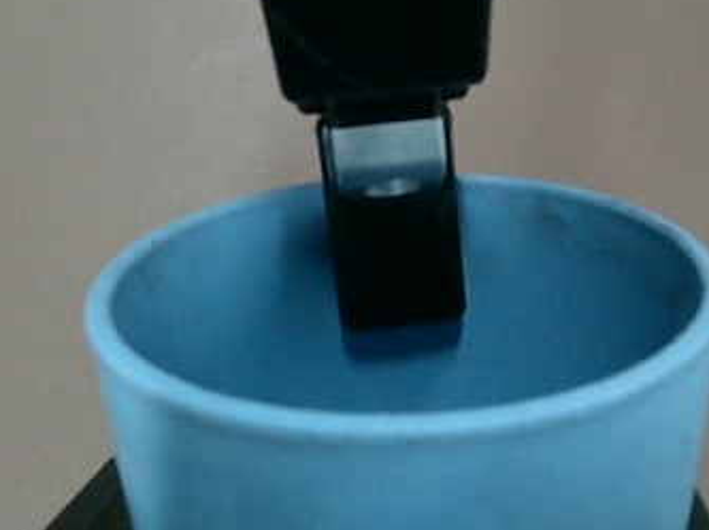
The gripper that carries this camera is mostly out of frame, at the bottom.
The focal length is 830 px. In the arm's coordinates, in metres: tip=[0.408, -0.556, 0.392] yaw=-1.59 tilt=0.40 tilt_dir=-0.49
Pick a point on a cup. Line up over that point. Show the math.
Cup: at (414, 514)
Going straight down, the gripper lands at: (395, 510)
Offset right in the image ≈ -0.008 m (as if seen from straight overhead; perspective puts the point's pixel right of the landing spot)
Offset up in the image ≈ 0.007 m
Image right, in the arm's axes = (cos(yaw), sin(yaw)) = (cos(-1.59), sin(-1.59)) = (-0.019, -1.000)
Image up, in the arm's axes = (-sin(yaw), cos(yaw)) = (1.000, -0.019)
Move = offset right × image right + offset up × image up = -0.008 × (-0.019, -1.000) + 0.007 × (1.000, -0.019) = (0.007, 0.008) m
Target = tip + move = (0.408, -0.556) + (0.007, 0.008) = (0.415, -0.548) m
Length of the move = √(0.007² + 0.008²) = 0.011 m
Lined up before moving (within 0.02 m)? 0.011 < 0.02, so yes
